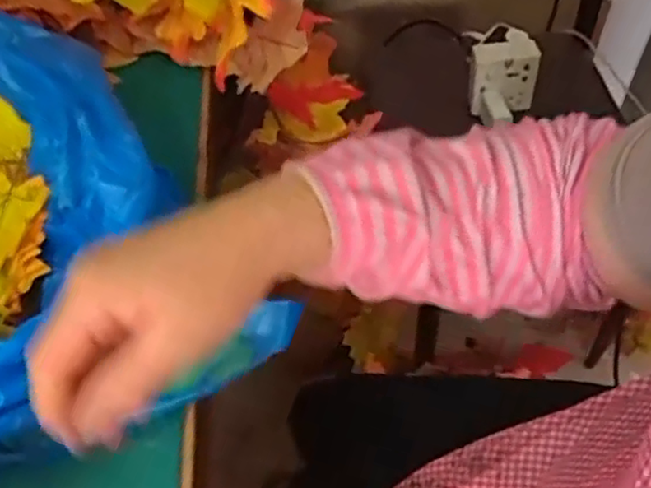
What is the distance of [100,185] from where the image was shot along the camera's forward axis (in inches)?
17.16

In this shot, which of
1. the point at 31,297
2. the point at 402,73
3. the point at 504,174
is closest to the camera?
the point at 504,174

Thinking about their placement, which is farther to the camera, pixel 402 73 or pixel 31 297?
pixel 402 73

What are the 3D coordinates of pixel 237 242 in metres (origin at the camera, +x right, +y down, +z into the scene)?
(-0.037, 0.001, 0.290)

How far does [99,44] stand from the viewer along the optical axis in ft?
1.984

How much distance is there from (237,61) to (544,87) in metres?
0.531

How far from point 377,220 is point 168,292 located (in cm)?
10.2

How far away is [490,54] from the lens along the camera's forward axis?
3.041 feet

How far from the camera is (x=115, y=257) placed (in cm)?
28.1

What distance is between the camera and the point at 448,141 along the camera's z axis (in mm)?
360

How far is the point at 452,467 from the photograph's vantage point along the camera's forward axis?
1.644 ft

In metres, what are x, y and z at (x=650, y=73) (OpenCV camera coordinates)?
(0.686, -0.351, 1.392)

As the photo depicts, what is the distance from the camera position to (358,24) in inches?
48.73

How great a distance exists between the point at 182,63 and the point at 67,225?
0.241 metres

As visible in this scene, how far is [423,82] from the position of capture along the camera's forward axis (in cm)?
98.7

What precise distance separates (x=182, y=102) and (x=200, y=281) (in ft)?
1.207

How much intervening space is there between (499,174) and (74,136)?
28.0 centimetres

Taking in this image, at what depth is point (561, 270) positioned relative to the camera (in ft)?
1.198

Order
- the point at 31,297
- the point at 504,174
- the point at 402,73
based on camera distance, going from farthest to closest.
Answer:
the point at 402,73, the point at 31,297, the point at 504,174

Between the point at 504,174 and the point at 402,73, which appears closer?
the point at 504,174

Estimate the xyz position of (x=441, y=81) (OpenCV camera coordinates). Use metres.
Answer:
(0.172, -0.230, 0.983)

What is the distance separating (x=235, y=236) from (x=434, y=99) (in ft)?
2.471
